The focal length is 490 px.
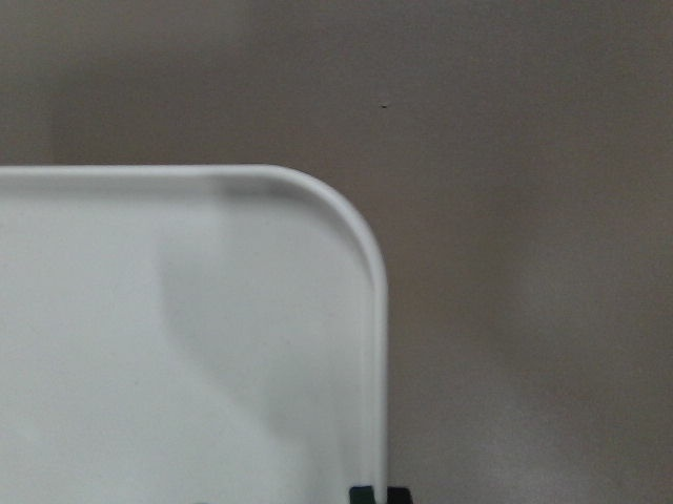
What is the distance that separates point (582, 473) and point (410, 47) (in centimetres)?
23.7

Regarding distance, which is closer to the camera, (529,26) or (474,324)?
(529,26)

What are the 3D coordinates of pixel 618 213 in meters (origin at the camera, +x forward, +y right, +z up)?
(0.228, 0.132, 0.017)

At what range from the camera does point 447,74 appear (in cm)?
23.2

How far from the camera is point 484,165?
0.237 m

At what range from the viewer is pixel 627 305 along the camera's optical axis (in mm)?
235

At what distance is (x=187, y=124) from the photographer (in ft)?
0.872

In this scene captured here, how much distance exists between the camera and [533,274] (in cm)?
24.2

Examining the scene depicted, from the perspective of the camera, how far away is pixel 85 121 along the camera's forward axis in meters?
0.279

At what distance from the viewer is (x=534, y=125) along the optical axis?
0.751 feet

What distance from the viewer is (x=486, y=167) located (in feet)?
0.778

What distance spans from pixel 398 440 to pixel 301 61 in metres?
0.212

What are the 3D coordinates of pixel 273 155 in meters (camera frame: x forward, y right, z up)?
(0.259, -0.034, 0.050)

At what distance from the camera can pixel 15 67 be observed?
0.282m

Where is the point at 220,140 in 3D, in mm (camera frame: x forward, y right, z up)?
(264, -64, 60)

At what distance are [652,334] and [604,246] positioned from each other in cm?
5.0

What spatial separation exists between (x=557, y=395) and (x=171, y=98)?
259 mm

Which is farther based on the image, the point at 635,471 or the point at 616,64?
the point at 635,471

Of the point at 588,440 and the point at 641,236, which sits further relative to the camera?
the point at 588,440

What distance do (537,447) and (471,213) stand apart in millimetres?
131

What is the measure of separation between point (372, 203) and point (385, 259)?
3.1cm
